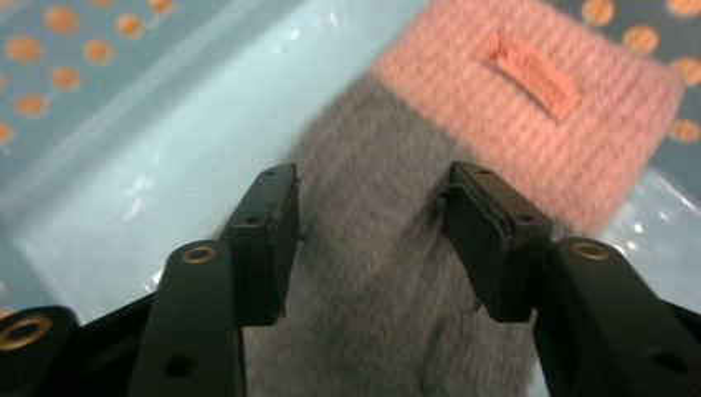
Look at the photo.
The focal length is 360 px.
Determine the distance from the grey cloth seen at (364,273) to the small tag seen at (533,75). 7.5 cm
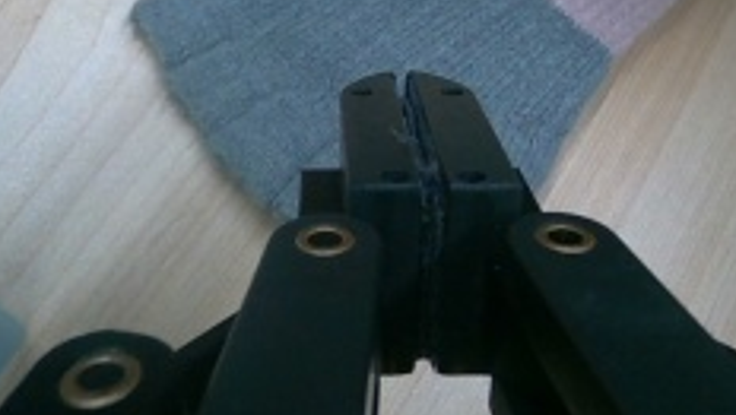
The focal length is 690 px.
Determine the distance from the point at (604,245) to the glove seen at (382,4). 14.5 cm
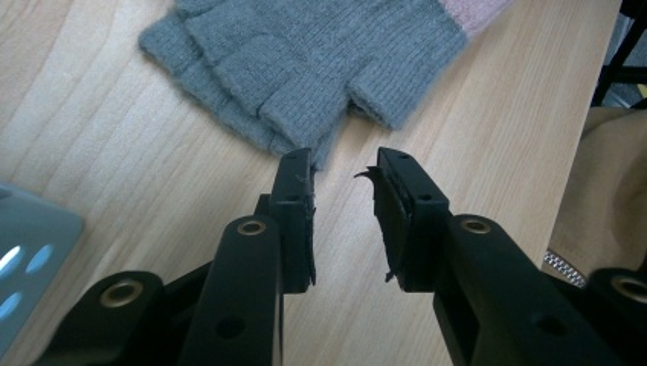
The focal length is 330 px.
Determine the distance from the glove seen at (313,52) to the point at (270,25). 2.5 cm
